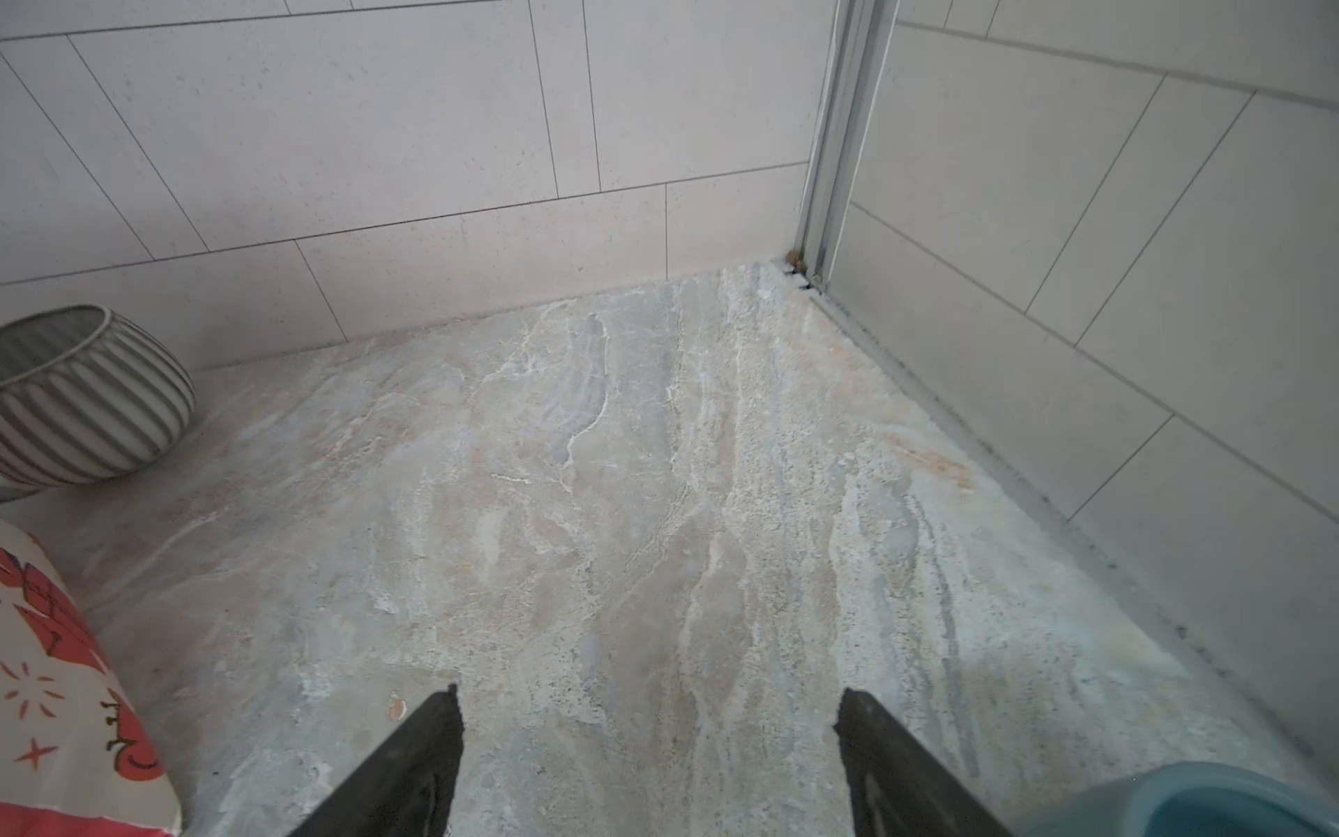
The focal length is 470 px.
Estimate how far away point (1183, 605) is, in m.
0.232
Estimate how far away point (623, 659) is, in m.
0.222
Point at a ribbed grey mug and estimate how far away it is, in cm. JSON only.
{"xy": [95, 388], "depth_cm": 27.2}
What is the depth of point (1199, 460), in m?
0.221
